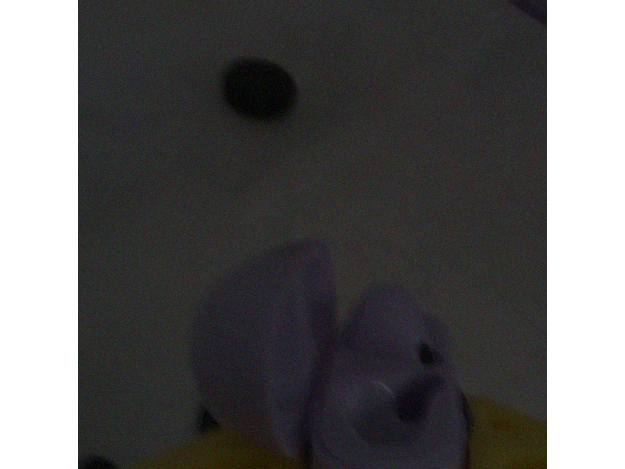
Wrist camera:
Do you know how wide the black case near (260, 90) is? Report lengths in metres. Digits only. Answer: 0.048
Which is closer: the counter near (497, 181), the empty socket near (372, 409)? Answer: empty socket
